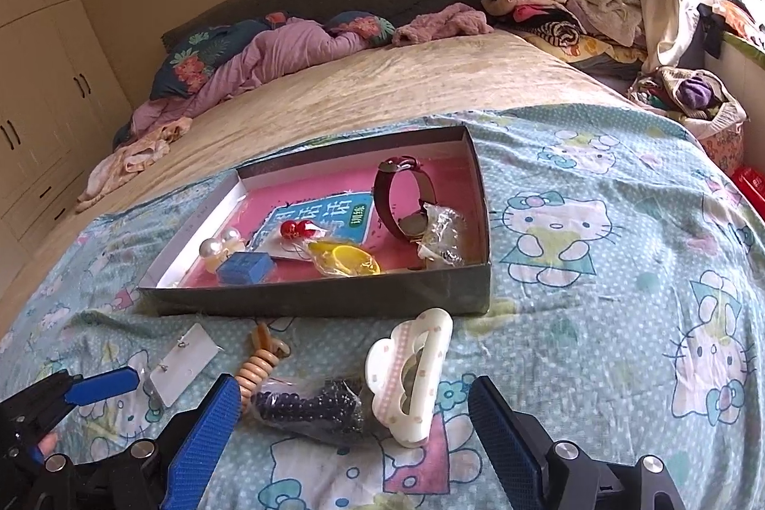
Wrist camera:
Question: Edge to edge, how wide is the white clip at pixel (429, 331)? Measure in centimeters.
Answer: 3.9 centimeters

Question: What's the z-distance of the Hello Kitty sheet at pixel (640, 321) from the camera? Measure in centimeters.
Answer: 15.2 centimeters

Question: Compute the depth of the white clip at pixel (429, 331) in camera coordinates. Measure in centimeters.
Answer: 18.0 centimeters

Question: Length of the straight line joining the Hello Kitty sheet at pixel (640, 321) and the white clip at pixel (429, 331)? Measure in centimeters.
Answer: 13.8 centimeters

